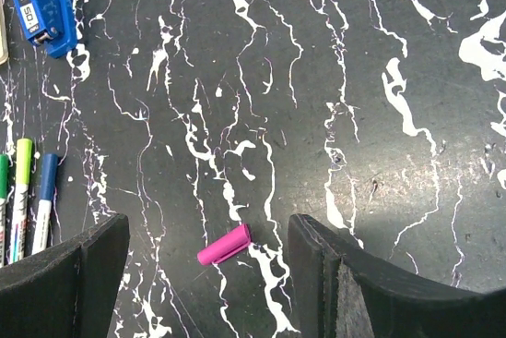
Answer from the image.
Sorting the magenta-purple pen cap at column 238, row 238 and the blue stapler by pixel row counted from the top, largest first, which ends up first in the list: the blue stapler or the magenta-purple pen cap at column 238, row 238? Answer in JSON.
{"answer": "the magenta-purple pen cap"}
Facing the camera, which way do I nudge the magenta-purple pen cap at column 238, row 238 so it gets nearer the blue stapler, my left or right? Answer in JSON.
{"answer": "right"}
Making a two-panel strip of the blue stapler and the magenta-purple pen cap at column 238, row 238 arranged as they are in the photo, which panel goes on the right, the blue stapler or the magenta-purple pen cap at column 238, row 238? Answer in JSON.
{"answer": "the magenta-purple pen cap"}
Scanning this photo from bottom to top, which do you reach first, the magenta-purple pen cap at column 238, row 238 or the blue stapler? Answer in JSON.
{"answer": "the magenta-purple pen cap"}
